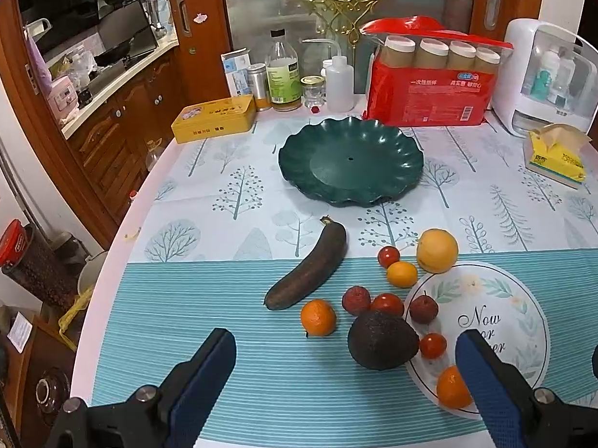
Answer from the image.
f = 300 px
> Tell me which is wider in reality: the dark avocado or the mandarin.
the dark avocado
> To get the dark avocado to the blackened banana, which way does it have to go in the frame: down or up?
up
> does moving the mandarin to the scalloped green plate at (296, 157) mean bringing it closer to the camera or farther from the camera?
farther
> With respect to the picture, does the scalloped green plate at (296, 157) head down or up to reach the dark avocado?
down
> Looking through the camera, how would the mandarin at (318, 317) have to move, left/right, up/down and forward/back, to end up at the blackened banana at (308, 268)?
0.014 m left; 0.047 m up; 0.037 m forward
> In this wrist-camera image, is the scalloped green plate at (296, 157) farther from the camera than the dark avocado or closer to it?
farther
